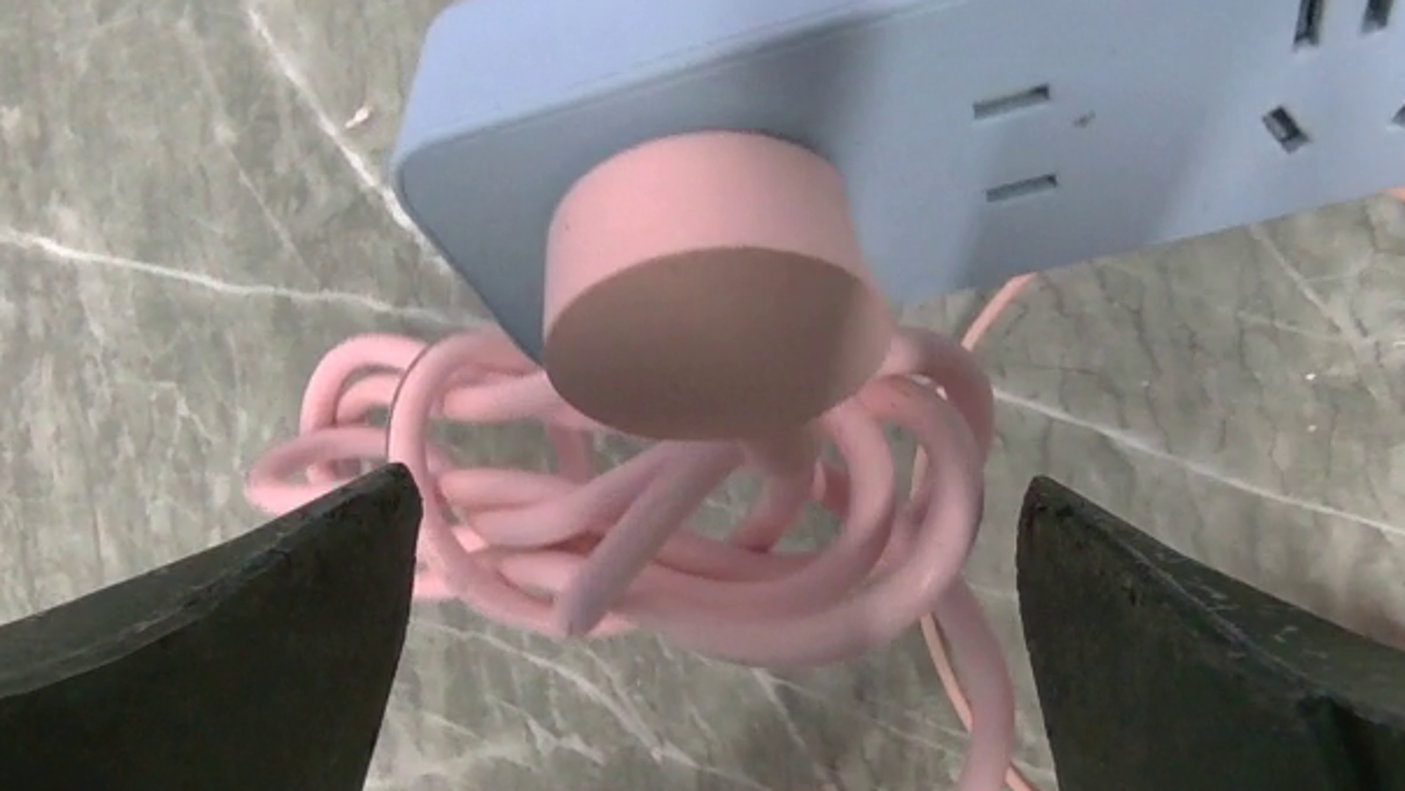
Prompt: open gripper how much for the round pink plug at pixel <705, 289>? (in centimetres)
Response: It measures about 3.2 centimetres.

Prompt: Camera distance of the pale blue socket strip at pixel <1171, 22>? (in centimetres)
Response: Close to 9.3 centimetres.

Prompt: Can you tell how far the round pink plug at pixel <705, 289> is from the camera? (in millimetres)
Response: That's 96 millimetres.

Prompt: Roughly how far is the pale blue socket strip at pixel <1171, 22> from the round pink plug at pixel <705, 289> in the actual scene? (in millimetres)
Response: 50 millimetres

